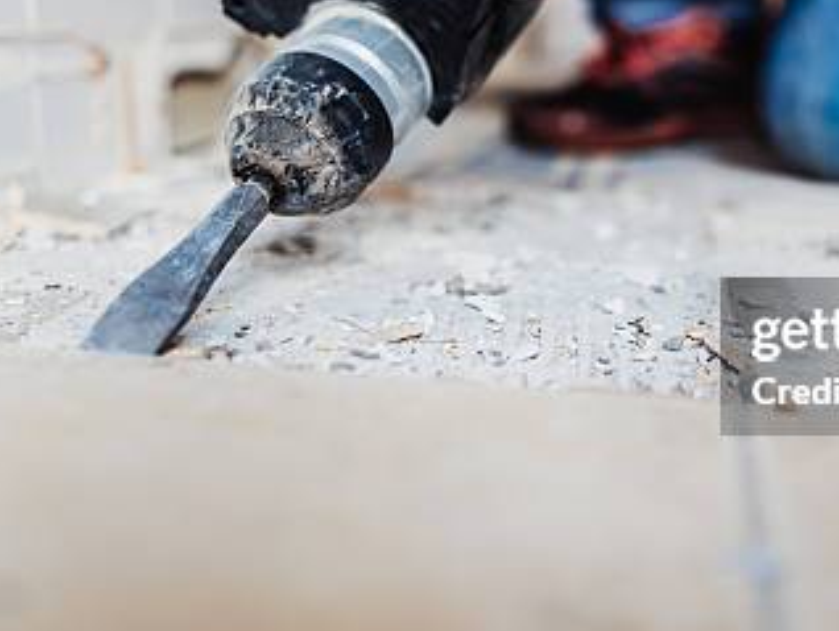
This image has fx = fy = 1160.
At what distance from the camera does the metal chisel blade appear?
=> 417mm
